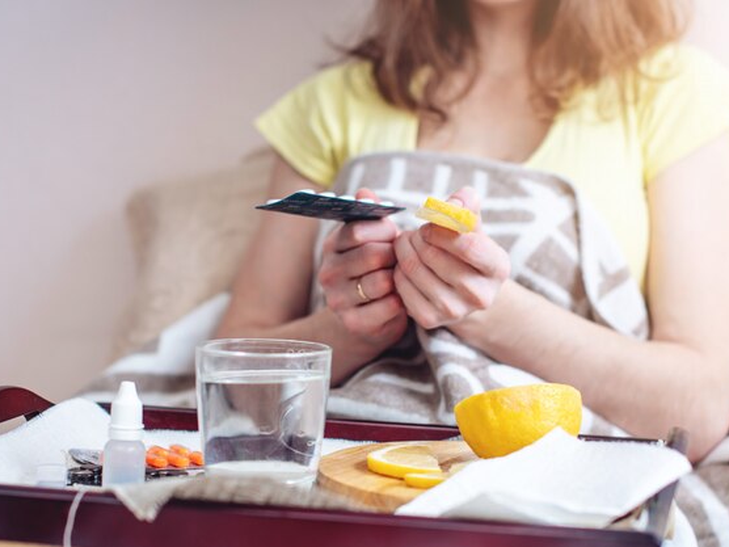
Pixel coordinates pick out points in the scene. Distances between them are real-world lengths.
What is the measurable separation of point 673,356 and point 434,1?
63cm

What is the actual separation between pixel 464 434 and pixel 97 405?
30 centimetres

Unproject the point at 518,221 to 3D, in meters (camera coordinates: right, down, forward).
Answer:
(0.17, -0.06, 1.07)

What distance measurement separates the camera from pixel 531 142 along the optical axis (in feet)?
4.05

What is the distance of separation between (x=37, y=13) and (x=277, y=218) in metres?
0.78

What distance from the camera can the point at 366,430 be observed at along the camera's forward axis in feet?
2.50

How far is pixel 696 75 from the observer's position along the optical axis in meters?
1.21

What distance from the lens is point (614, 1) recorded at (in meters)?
1.27

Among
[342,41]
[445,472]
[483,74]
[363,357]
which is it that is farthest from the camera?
[342,41]

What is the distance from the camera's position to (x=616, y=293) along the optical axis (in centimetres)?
108

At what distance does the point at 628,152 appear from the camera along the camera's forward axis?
1188 mm

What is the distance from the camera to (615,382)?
3.35 feet

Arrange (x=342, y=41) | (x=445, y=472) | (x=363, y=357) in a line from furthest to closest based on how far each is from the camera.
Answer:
(x=342, y=41) → (x=363, y=357) → (x=445, y=472)

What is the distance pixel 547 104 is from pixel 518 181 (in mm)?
202

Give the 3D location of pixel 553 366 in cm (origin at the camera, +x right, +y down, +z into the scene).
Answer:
(20, 10, 102)

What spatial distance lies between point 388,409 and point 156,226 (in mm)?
711

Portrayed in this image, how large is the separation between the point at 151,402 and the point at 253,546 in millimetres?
784

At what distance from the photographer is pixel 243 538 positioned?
1.54 ft

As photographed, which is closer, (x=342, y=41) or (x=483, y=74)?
(x=483, y=74)

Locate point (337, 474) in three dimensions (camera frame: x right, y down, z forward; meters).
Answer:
(-0.02, 0.13, 0.61)

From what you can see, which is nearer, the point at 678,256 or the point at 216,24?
the point at 678,256

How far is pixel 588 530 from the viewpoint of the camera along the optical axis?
46 centimetres

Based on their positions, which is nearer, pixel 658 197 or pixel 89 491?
pixel 89 491
